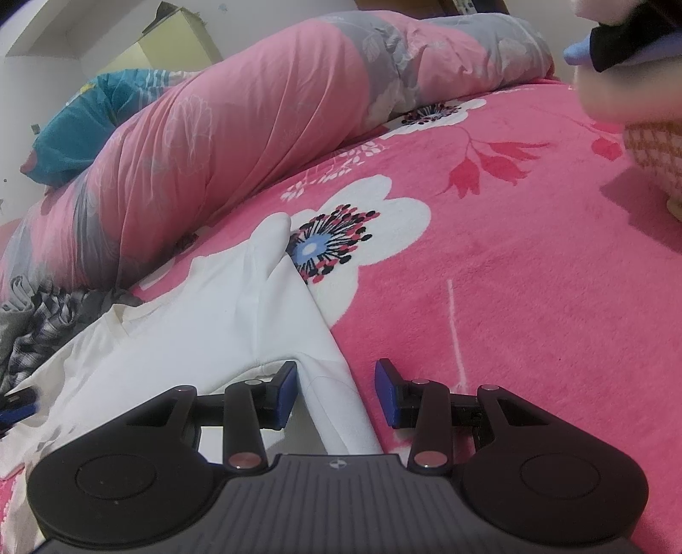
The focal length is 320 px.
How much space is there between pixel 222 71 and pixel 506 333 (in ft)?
1.766

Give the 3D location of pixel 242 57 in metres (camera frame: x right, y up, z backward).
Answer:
(-0.161, 0.393, -0.408)

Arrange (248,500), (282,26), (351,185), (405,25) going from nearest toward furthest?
(248,500)
(351,185)
(405,25)
(282,26)

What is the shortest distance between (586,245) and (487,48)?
597 millimetres

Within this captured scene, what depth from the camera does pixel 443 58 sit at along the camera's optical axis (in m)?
0.473

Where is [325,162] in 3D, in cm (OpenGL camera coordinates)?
(-2.2, 21.7, -49.9)

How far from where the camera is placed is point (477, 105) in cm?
46.5

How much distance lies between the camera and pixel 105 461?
4.6 centimetres

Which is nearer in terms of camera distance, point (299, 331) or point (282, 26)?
point (299, 331)

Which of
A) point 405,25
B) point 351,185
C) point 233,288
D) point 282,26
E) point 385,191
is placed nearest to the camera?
point 233,288

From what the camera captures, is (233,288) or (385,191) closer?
(233,288)

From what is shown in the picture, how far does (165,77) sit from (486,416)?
0.876 meters

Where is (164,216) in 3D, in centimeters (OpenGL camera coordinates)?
(-30.6, 13.4, -49.0)

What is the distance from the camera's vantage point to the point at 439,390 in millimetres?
91

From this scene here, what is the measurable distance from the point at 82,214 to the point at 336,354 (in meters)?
0.565

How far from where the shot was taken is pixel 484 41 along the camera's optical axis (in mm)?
460

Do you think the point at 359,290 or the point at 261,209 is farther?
the point at 261,209

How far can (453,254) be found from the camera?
7.88 inches

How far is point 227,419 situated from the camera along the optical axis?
7.3 centimetres

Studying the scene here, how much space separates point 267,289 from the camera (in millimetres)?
216

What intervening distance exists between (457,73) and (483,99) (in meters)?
0.074

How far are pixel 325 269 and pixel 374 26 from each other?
1.732 feet

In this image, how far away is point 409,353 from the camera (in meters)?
0.153
